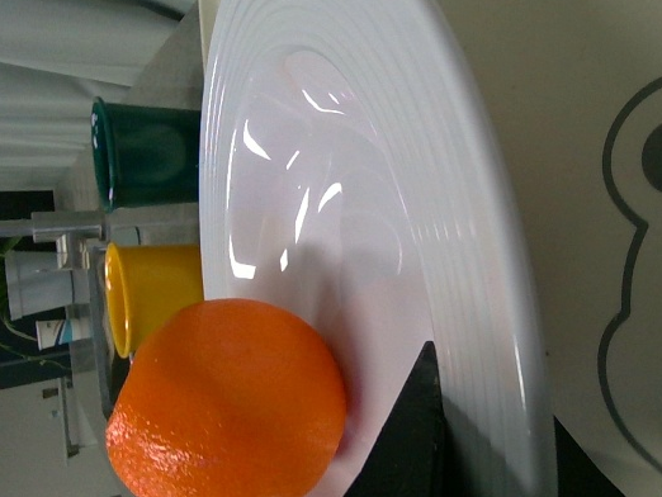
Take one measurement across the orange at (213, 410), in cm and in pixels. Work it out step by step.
Actual span ~ 6.8 cm
Edges: (128, 375), (331, 459)
Span in pixels = sqrt((331 - 128)**2 + (459 - 375)**2) = 220 px
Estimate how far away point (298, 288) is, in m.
0.201
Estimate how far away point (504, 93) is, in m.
0.140
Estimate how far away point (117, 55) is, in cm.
46.8
